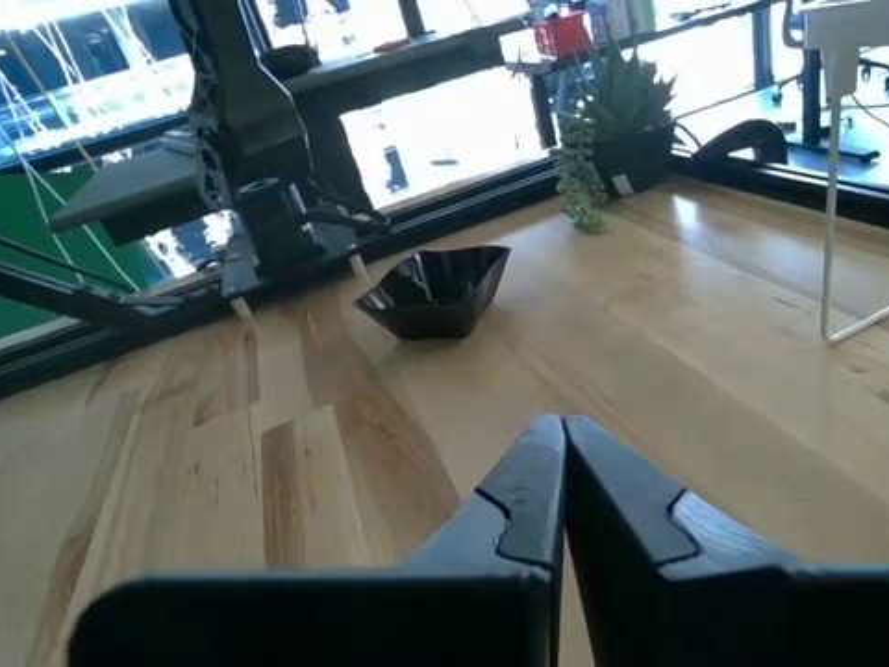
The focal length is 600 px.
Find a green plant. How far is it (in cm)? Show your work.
Position in the image: (625, 99)
Opposite edges: (566, 214), (643, 62)
Size in pixels = sqrt((643 - 566)^2 + (214 - 62)^2) = 170 px
Actual size: about 14.2 cm
Distance = focal length * actual size / size in pixels = 600 * 14.2 / 170 = 50.1 cm
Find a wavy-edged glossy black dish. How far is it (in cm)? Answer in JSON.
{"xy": [436, 276], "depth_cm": 44.8}
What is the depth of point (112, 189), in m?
0.94
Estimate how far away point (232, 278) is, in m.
0.55
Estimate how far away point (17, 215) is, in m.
2.59
